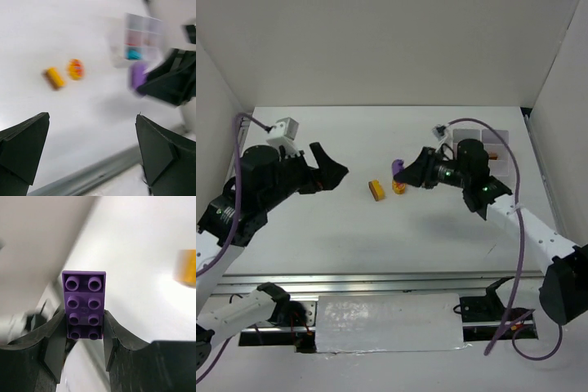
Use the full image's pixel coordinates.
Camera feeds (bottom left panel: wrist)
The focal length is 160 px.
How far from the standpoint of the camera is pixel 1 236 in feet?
2.03

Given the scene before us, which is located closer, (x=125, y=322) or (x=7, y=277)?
(x=125, y=322)

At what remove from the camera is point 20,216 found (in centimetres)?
61.3

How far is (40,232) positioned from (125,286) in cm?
46.4

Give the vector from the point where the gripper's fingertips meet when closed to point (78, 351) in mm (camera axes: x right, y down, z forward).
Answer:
(-52, 169, 373)

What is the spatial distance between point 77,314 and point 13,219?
649mm

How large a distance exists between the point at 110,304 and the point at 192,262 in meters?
0.24

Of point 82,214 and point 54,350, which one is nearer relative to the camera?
point 54,350

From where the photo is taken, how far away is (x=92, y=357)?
477 mm

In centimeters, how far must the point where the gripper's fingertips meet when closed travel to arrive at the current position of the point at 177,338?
25.1

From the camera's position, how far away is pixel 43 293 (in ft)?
2.75

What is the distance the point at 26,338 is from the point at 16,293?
0.79m

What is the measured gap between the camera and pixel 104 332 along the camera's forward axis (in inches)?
4.94

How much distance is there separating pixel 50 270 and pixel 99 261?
0.34 metres

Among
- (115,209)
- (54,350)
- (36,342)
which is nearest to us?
(36,342)

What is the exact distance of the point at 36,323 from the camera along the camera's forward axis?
1.652 feet

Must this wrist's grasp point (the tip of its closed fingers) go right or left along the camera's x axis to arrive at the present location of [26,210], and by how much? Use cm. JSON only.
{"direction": "left", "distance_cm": 26.8}

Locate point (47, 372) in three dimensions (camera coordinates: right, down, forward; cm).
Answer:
(-2.6, 3.9, 8.0)

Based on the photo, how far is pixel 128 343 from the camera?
0.07 metres

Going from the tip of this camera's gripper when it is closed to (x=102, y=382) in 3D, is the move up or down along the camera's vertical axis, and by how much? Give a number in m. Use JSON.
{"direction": "down", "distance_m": 0.215}

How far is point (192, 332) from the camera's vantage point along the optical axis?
0.30 metres

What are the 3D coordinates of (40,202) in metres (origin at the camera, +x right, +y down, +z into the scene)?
(-0.227, -0.362, 0.618)

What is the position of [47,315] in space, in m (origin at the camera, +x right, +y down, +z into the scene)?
(-0.172, 0.075, 0.543)

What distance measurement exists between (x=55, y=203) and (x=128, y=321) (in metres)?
0.56

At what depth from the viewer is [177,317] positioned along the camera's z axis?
0.33 meters

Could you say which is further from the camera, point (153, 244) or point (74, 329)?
point (153, 244)

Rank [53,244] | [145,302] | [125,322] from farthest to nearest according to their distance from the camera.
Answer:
1. [53,244]
2. [125,322]
3. [145,302]
